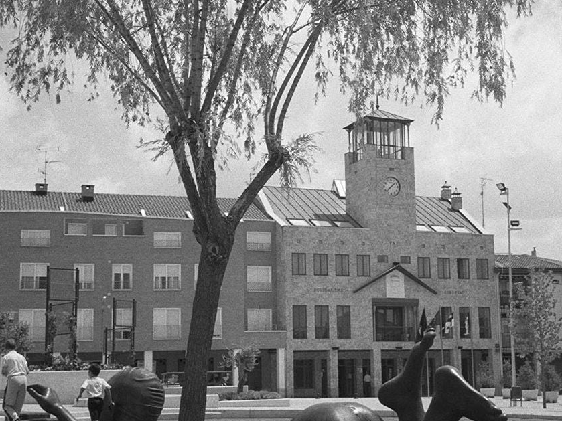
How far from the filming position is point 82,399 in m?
35.7

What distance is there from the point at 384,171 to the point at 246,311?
1545 cm

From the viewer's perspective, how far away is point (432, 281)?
72.5 meters

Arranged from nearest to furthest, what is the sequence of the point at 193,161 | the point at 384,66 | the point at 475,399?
the point at 193,161
the point at 384,66
the point at 475,399

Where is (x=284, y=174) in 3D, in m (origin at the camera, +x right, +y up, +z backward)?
(0.06, 0.59, -15.19)

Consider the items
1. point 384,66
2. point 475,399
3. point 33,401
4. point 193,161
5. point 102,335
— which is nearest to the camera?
point 193,161

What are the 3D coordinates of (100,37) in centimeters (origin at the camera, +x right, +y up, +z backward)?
(-306, 294, -1583)

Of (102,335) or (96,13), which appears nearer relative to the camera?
(96,13)

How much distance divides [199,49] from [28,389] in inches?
411

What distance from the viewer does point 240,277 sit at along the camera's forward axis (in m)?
69.1

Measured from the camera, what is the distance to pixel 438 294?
7189 centimetres

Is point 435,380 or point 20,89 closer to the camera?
point 20,89

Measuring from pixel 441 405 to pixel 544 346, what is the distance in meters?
31.0

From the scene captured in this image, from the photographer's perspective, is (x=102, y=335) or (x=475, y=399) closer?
(x=475, y=399)

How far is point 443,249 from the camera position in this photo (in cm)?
7334

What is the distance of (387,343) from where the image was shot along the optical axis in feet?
230

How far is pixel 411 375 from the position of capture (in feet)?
79.9

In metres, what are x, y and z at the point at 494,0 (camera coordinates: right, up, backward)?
(3.68, 3.63, -15.75)

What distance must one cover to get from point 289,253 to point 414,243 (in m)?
10.6

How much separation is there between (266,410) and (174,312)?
36.8m

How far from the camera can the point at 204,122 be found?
14.4 metres

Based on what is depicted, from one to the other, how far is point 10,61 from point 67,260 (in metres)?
51.7

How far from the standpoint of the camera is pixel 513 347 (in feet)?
209
